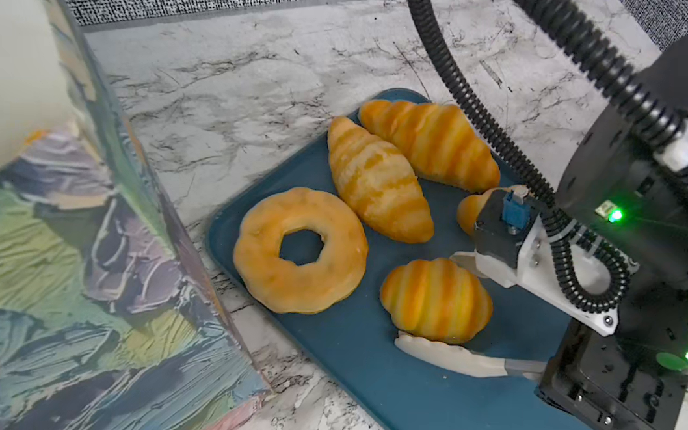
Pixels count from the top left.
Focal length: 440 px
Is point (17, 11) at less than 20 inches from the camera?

yep

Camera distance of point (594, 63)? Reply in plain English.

Close to 4.3 inches.

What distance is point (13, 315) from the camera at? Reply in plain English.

Depth: 5.3 inches.

